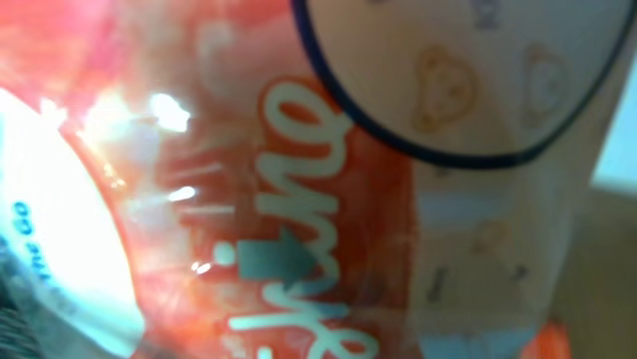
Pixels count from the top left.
Q: Distance of the surface at (310, 316) from the lens, in millimetres?
A: 57
Q: how far apart the surface at (319, 306) and the surface at (310, 316)
Give it in millimetres.
A: 3
Q: Range to the surface at (319, 306), in millimetres?
A: 56
Q: what is distance of the surface at (321, 304) to the camera
Give it in millimetres.
A: 56
